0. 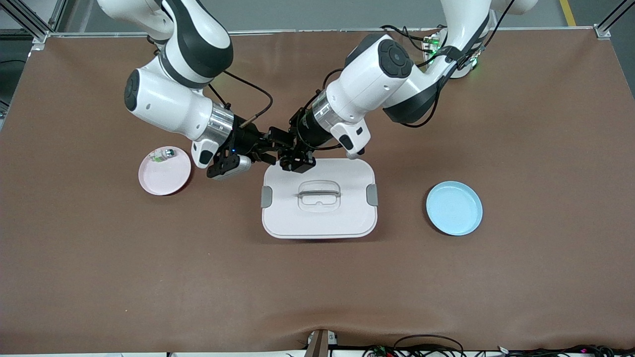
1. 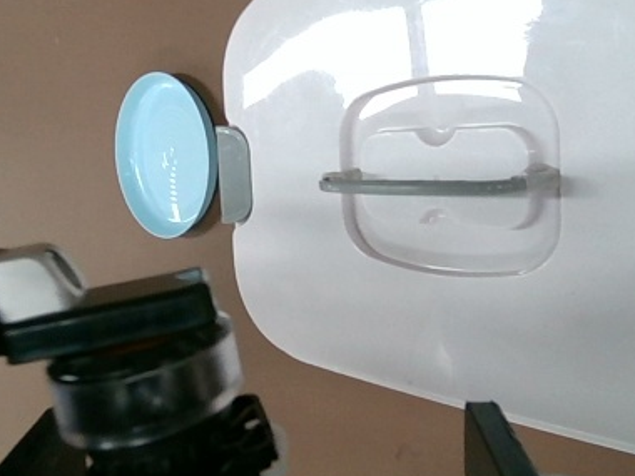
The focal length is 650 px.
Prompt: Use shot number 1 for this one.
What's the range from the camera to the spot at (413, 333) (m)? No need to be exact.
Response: 0.35 meters

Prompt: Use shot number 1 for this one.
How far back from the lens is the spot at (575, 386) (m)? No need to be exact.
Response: 0.30 meters

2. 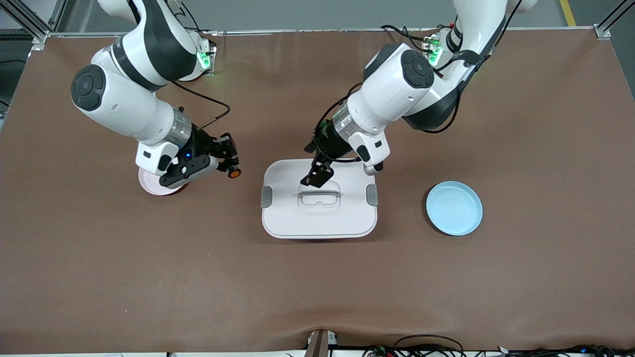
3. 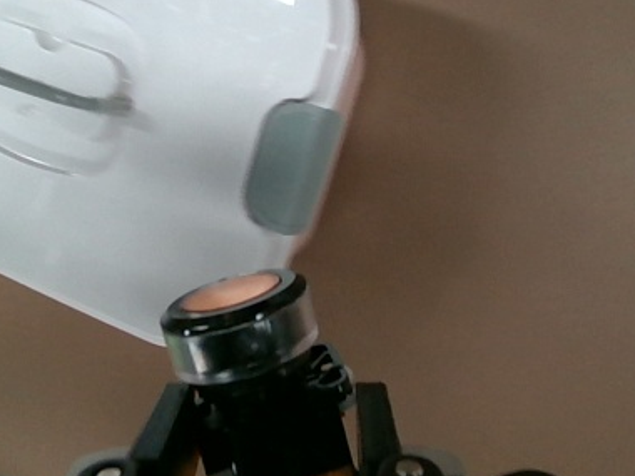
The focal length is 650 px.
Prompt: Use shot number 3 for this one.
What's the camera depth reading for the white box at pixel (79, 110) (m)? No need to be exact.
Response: 0.35 meters

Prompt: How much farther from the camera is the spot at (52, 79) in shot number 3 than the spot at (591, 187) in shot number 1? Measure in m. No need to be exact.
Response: 0.08 meters

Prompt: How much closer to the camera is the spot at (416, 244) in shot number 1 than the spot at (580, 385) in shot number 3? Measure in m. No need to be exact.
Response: 0.10 meters

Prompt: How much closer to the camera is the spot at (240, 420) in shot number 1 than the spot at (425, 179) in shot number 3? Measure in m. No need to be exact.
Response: 0.28 meters

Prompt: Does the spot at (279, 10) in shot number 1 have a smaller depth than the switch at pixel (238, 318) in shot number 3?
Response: No

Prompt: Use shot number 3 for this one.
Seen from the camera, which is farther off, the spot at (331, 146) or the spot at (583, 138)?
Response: The spot at (583, 138)

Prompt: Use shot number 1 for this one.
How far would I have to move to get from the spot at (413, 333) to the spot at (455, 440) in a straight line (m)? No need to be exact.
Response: 0.21 meters

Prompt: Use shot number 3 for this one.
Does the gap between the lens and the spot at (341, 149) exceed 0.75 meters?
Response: No

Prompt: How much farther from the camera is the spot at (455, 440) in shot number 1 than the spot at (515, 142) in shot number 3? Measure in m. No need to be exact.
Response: 0.10 meters

